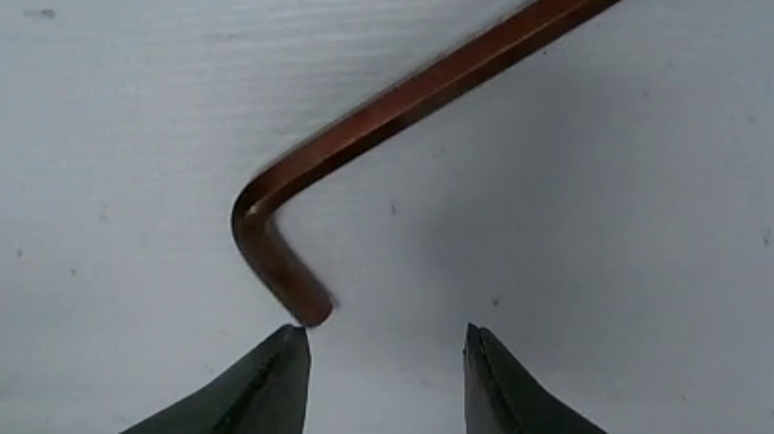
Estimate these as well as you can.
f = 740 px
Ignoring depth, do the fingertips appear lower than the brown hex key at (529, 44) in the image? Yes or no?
yes
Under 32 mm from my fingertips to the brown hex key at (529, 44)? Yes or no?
no
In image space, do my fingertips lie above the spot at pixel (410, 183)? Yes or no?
no
